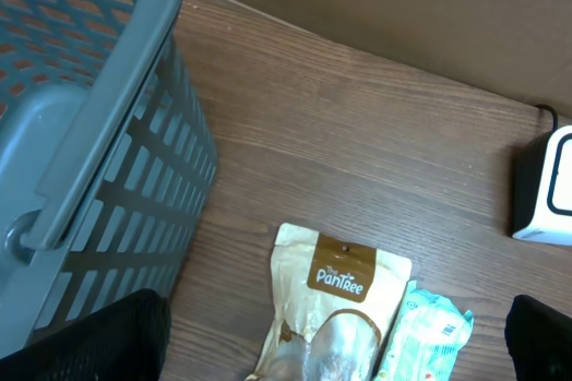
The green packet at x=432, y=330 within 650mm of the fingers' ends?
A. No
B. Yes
B. Yes

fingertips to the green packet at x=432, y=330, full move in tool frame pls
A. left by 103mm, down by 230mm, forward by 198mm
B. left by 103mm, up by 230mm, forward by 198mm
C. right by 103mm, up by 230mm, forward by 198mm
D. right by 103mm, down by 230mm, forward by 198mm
D. right by 103mm, down by 230mm, forward by 198mm

